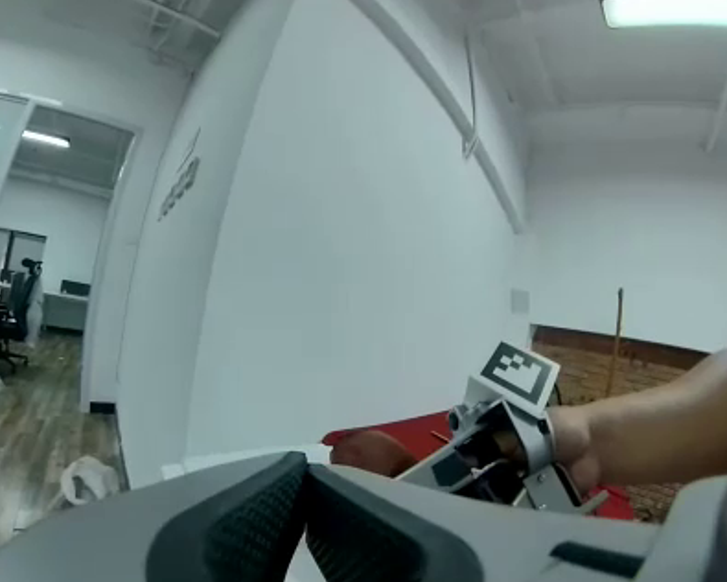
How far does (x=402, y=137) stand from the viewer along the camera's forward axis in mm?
928

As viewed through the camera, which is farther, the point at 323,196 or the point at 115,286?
the point at 115,286

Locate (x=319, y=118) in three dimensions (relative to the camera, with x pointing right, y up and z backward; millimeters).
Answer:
(-93, 431, -645)

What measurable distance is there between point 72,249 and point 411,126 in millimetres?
5466

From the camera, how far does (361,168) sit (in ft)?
2.518

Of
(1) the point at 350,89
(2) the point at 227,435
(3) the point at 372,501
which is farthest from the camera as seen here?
(1) the point at 350,89

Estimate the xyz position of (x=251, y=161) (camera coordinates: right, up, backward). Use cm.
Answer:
(-21.4, 26.8, -51.2)

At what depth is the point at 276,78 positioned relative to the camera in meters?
0.547

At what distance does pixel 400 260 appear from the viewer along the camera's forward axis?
3.018 ft

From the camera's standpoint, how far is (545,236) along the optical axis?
7.370 feet

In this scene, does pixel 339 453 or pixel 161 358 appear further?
pixel 161 358

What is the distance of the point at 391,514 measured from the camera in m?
0.063

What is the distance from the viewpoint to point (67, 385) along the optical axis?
1.559 m

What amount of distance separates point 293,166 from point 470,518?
655mm

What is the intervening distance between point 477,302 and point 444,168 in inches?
29.08

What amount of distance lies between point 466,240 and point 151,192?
83.12 inches

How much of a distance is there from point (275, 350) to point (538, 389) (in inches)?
19.27

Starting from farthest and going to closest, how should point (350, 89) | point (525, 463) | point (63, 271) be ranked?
point (63, 271) > point (350, 89) > point (525, 463)

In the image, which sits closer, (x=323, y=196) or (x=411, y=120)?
(x=323, y=196)

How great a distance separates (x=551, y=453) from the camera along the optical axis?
0.182 metres

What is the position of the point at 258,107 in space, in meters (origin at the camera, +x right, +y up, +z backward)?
(-0.202, 0.396, -0.517)

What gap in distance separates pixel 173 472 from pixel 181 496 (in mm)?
269

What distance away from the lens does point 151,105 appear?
170.4 centimetres
